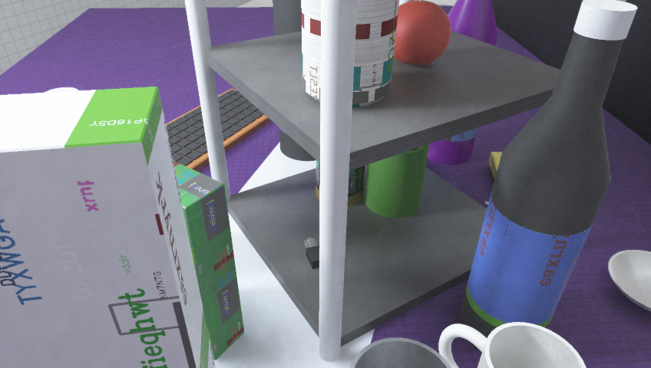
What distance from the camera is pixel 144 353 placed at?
259 mm

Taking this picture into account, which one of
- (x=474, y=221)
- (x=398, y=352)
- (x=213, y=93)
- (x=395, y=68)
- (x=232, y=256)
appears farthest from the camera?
(x=474, y=221)

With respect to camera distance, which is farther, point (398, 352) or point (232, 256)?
point (232, 256)

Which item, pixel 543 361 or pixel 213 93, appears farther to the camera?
pixel 213 93

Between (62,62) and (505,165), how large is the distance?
102.1 cm

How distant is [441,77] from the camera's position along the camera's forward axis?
429 mm

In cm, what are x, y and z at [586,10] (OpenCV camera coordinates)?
(15.7, -10.5, 28.1)

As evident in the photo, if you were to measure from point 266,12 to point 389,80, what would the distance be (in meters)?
1.126

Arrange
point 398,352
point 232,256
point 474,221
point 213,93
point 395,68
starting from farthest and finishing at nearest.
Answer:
point 474,221
point 213,93
point 395,68
point 232,256
point 398,352

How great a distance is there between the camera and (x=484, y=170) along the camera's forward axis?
2.250 ft

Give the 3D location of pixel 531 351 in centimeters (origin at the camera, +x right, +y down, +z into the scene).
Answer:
(15.6, 12.7, 35.3)

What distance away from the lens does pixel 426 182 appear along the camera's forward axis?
0.633 metres

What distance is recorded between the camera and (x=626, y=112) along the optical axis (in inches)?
32.36

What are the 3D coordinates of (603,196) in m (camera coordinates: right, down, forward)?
(0.196, 0.009, 0.329)

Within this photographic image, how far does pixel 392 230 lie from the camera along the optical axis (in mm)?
549

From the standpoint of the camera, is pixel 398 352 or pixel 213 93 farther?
pixel 213 93

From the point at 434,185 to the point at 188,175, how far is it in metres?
0.370

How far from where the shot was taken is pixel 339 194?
1.032 ft

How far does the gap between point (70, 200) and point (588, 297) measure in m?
0.491

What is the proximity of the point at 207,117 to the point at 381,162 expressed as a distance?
202 millimetres

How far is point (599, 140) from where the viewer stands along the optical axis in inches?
12.33

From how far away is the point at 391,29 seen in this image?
13.67 inches
